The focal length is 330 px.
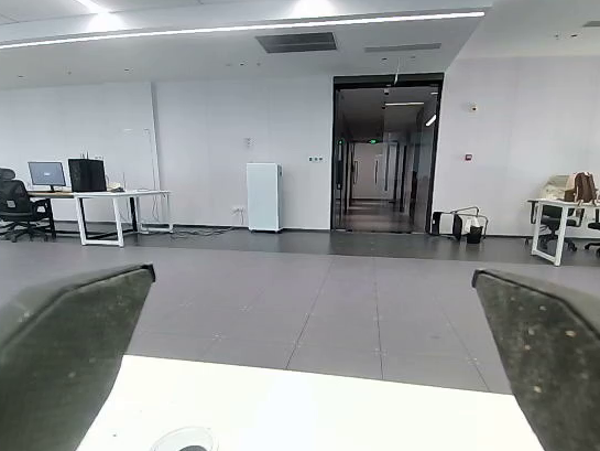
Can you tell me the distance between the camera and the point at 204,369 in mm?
394

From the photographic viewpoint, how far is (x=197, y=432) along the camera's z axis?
294 mm

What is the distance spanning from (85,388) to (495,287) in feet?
0.316

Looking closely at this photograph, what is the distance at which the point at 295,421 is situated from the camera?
0.306 m

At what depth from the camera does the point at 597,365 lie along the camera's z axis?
0.051m

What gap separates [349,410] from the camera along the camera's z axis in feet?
1.050

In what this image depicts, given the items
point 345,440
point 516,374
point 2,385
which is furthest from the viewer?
point 345,440

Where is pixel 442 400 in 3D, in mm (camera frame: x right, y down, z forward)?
(151, 186, 334)

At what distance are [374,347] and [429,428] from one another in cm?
143.2

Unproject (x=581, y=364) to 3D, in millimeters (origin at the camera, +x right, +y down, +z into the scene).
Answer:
(49, 24, 54)

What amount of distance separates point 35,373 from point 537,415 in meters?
0.095

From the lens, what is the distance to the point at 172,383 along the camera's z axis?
36.9 centimetres

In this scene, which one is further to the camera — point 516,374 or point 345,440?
point 345,440

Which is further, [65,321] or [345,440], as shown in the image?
[345,440]

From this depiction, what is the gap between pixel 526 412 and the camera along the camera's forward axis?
0.225 feet

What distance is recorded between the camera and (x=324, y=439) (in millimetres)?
284

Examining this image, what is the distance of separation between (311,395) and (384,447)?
0.309ft

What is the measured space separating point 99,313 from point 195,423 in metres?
0.290

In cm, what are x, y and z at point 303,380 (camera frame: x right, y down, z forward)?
(0.4, 17.8, 37.0)

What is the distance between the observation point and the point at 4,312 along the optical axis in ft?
0.188

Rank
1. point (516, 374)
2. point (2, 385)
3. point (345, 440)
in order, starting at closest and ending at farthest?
point (2, 385) < point (516, 374) < point (345, 440)

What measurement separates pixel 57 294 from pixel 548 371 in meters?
0.095

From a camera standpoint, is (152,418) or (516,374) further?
(152,418)
